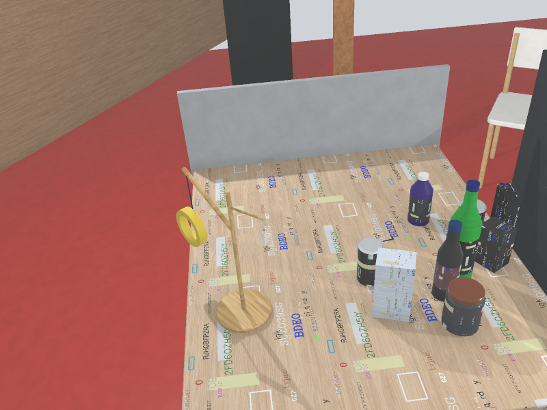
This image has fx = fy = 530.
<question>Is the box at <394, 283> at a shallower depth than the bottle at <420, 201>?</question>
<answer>Yes</answer>
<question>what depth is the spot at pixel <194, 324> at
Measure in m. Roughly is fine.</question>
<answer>1.3</answer>
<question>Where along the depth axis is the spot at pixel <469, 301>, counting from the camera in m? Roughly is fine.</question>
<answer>1.2</answer>
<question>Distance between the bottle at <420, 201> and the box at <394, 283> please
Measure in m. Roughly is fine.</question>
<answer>0.4</answer>
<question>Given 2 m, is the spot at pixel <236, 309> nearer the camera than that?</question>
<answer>Yes</answer>
